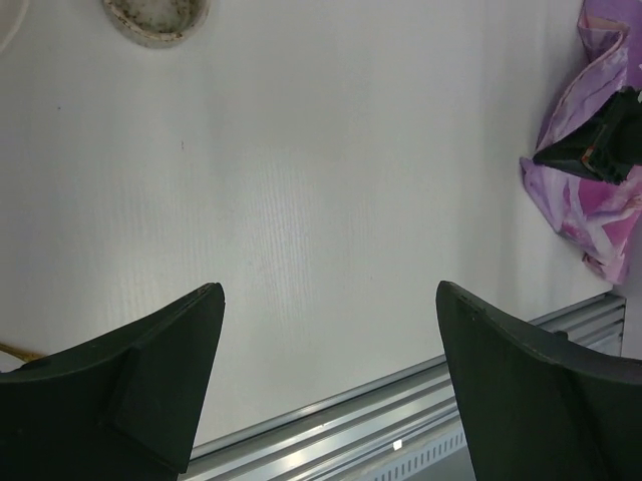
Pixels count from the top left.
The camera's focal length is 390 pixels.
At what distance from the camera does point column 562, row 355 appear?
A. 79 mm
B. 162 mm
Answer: A
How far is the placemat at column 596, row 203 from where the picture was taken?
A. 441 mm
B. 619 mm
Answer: B
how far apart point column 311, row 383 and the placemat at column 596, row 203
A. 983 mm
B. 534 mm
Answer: B
